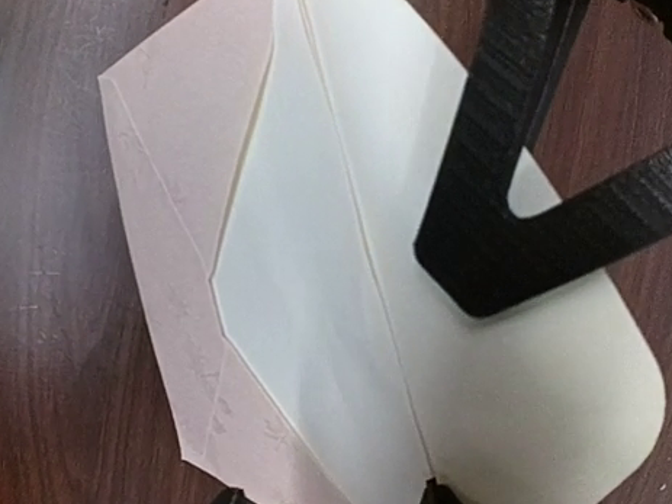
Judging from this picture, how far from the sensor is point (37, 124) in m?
0.194

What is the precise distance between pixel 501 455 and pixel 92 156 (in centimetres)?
20.4

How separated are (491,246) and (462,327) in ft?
0.050

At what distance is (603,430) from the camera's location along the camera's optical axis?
61 millimetres

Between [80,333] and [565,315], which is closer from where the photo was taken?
[565,315]

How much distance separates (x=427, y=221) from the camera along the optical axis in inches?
2.69

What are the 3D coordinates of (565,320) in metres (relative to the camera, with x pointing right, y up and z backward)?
(0.032, -0.010, -0.063)

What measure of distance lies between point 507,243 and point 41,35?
8.93 inches

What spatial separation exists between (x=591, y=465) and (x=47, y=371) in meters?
0.236

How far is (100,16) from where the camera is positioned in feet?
0.632

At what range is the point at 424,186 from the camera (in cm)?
7.5

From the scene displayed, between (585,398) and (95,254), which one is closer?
(585,398)

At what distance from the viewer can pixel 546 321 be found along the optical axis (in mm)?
65

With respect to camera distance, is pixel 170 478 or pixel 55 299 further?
pixel 170 478

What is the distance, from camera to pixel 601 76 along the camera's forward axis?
10.12 inches

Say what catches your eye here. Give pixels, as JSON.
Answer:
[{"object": "cream-tan envelope", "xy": [167, 281]}, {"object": "paler sheet", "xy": [320, 324]}]

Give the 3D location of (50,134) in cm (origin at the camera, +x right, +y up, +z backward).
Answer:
(-13.1, 5.4, -19.6)

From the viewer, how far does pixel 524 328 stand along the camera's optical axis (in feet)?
0.220
